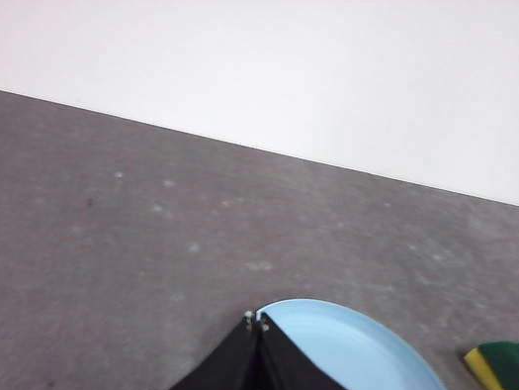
Lining up with the cloth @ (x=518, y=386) — what's the left/right and up/down move for the gripper? Tell me briefly.
=> Just 260mm right and 224mm down.
Compute the distance along the gripper's forward axis from the finger tips to the cloth. Tell me briefly.
=> Something like 253mm.
Quick check: fingertips to the plate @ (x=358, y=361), along the approach axis, how far? Tell me briefly.
=> 250mm more.
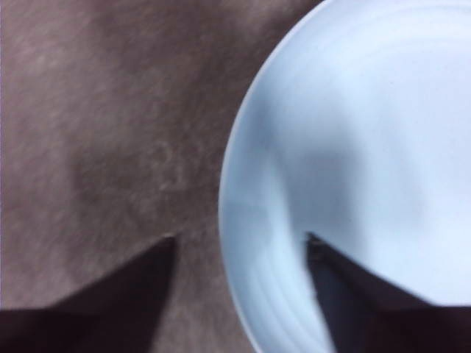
Lining up with the plate @ (x=352, y=147) — what's the left/right and up/down move for the gripper? Tell me briefly.
=> Just 52mm right and 30mm up.
Compute the distance along the gripper's forward axis from the finger tips to the plate @ (x=352, y=147). Tell me briefly.
=> Something like 35mm.
